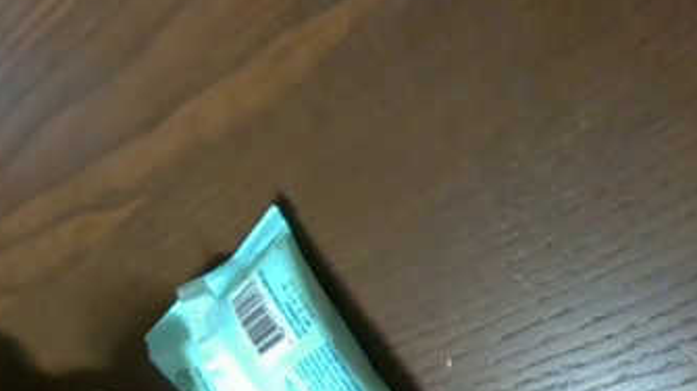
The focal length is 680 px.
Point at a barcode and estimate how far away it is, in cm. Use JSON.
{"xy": [265, 331], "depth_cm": 23.1}
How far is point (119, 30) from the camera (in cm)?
24.7
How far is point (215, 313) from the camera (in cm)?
24.3
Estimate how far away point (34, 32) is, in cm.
26.6
